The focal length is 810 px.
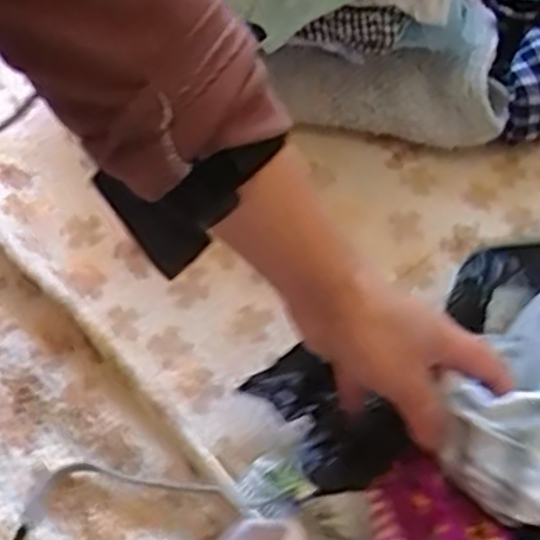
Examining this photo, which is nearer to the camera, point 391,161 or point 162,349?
point 162,349

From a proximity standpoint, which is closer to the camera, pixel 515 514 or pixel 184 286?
pixel 515 514

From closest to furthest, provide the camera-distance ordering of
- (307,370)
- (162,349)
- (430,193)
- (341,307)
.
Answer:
(341,307) → (307,370) → (162,349) → (430,193)

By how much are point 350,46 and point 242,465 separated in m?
0.33

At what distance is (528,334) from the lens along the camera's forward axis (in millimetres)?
505

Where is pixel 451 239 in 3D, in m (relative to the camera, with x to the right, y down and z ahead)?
(0.146, -0.025, 0.645)

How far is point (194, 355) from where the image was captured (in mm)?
599

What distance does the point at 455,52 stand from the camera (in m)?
0.67

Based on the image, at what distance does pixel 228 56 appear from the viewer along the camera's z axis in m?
0.37

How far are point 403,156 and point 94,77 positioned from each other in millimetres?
389

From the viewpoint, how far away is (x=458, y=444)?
45.4cm

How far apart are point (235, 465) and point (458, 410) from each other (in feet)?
0.55

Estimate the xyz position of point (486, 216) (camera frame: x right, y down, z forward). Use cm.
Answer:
(17.8, -4.4, 65.8)

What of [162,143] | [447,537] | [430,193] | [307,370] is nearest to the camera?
[162,143]

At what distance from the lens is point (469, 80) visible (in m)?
0.65

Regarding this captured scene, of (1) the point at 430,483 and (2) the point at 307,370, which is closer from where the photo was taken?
(1) the point at 430,483

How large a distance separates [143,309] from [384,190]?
0.22 metres

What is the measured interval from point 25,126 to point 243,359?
1.040 feet

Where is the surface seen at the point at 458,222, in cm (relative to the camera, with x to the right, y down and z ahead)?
(15.4, -3.9, 65.4)

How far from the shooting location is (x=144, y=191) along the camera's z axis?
393 mm

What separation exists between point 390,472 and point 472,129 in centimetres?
31.0

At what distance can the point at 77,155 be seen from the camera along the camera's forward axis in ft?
2.40

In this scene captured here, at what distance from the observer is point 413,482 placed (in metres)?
0.48
